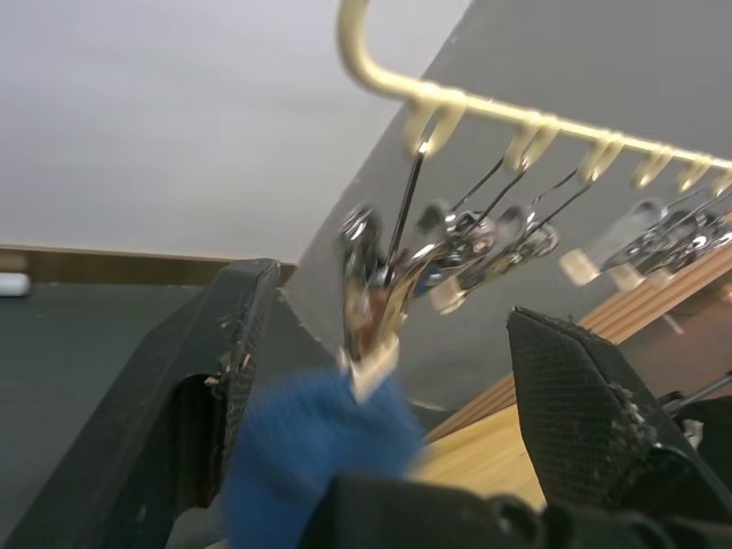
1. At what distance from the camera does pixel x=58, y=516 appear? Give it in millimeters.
47 mm
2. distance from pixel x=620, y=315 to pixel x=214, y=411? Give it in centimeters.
58 cm
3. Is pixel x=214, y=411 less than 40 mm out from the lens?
no
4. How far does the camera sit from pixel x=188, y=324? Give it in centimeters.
7 cm
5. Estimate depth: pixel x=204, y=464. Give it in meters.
0.07 m
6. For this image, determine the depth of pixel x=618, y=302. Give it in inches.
22 in
